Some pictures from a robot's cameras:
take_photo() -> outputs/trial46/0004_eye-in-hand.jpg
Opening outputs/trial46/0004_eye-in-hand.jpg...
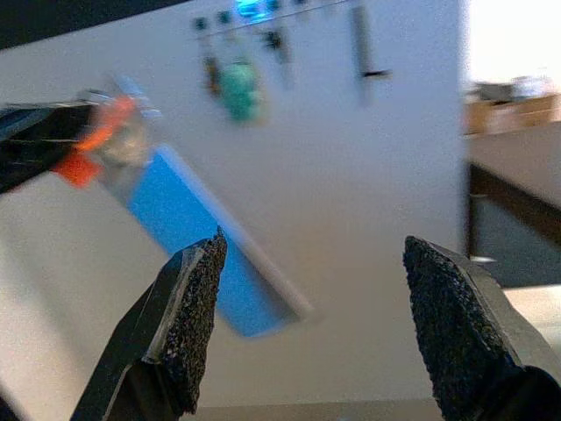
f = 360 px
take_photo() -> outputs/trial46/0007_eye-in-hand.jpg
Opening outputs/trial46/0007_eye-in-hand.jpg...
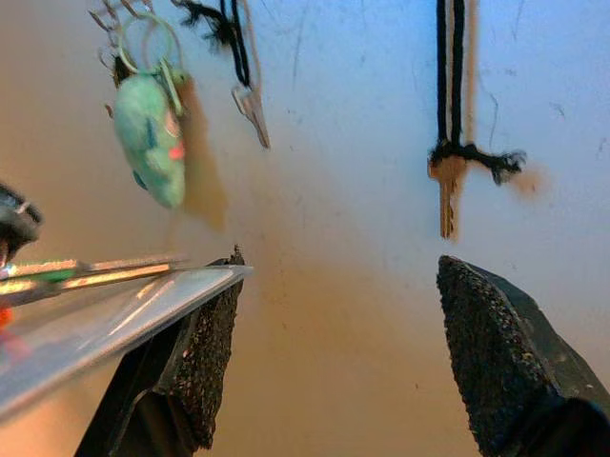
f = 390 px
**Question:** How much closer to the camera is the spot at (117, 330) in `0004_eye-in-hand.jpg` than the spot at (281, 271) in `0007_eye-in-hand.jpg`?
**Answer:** 7.7 inches.

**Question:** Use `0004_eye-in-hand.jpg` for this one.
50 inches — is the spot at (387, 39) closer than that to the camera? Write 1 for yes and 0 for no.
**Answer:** 1

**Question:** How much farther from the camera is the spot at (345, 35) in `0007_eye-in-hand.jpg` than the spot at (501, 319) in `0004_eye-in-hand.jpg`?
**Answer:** 4.7 inches.

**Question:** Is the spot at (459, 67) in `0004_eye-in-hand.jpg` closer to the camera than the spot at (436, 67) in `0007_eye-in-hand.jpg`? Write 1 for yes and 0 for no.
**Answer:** 0

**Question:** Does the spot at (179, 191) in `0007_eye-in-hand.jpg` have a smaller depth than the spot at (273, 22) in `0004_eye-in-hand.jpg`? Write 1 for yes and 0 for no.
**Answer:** 1

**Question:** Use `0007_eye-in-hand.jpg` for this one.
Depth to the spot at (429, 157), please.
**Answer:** Around 7.4 inches.

